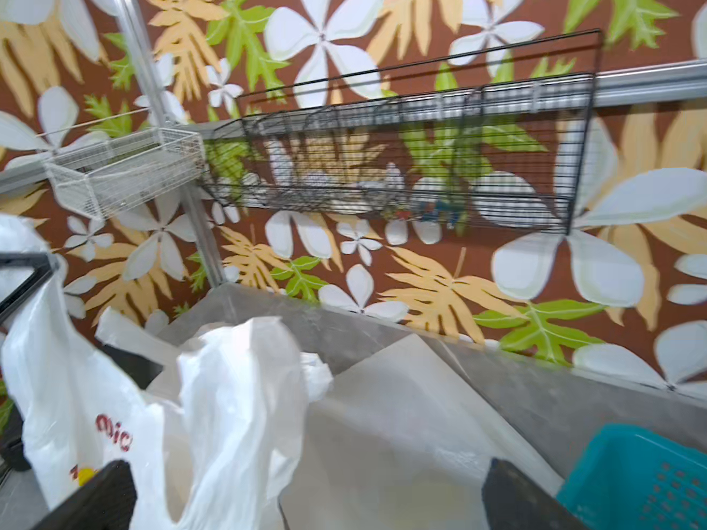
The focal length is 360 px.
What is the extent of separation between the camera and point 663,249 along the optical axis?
1.666ft

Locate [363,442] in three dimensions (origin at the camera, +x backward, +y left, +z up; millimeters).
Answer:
(-534, -12, -244)

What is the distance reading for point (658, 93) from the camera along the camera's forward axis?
41.6 centimetres

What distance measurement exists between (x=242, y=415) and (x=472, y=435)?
428 millimetres

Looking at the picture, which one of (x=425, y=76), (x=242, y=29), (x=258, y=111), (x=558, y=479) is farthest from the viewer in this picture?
(x=258, y=111)

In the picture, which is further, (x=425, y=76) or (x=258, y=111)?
(x=258, y=111)

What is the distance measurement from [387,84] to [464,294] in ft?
1.169

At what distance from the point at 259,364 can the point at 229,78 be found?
2.250 ft

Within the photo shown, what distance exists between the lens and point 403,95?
0.527m

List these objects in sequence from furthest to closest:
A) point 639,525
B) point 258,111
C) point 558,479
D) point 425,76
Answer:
point 258,111, point 425,76, point 558,479, point 639,525

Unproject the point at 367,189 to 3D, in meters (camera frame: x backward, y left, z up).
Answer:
(-0.572, -0.018, 0.108)

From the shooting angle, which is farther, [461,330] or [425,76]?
[461,330]

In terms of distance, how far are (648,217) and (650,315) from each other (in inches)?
5.34

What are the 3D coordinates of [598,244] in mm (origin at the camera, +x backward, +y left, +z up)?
(-540, -326, 26)

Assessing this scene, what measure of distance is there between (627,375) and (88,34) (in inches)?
44.14

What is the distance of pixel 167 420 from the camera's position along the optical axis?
0.964ft

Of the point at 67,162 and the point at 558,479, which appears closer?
the point at 558,479

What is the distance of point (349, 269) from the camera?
0.785 metres

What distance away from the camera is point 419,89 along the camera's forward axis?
1.793 ft

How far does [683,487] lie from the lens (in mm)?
381

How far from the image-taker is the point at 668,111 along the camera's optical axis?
44.3 centimetres

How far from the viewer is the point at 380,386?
61.0cm

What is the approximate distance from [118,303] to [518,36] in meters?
0.890
